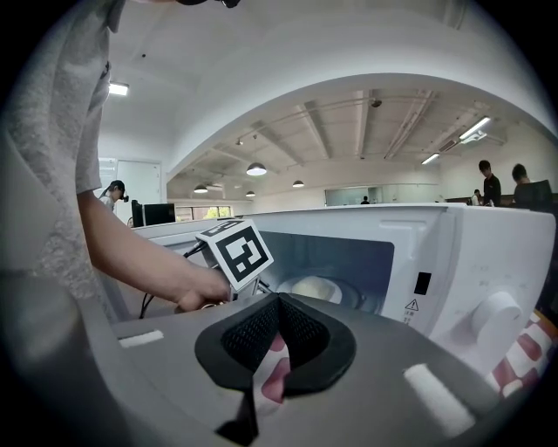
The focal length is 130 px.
Now determine: pixel (303, 139) or pixel (356, 298), which is farther from the camera? Answer in a sentence.

In terms of distance to the camera, between pixel (303, 139) and pixel (356, 298) the larger belongs to pixel (303, 139).

Find the distance between pixel (223, 212) and pixel (342, 109). A rough figure will do. Answer in a sentence.

Pixel (223, 212) and pixel (342, 109) are 5.89 metres apart.

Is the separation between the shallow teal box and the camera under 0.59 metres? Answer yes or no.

I can't see the shallow teal box here.

